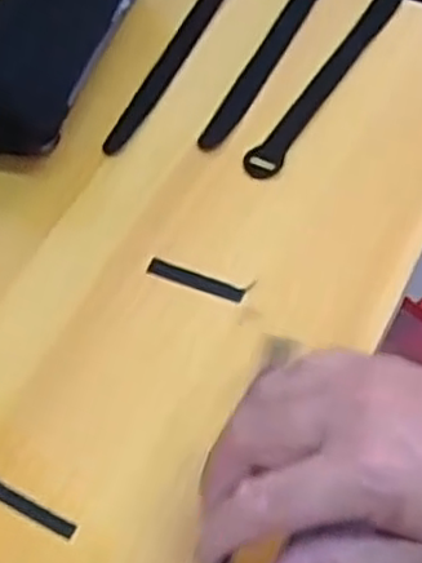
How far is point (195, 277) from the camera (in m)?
0.484
